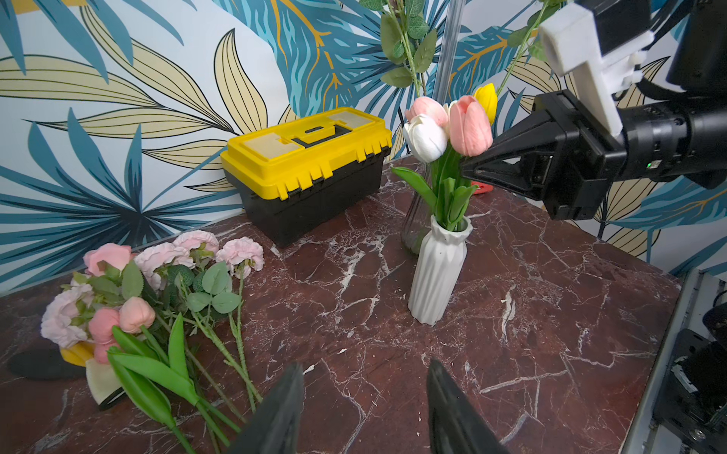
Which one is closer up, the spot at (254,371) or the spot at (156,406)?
the spot at (156,406)
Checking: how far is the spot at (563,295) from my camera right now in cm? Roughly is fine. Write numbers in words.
forty-eight centimetres
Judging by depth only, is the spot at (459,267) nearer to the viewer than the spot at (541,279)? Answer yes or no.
yes
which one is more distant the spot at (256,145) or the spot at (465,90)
the spot at (465,90)
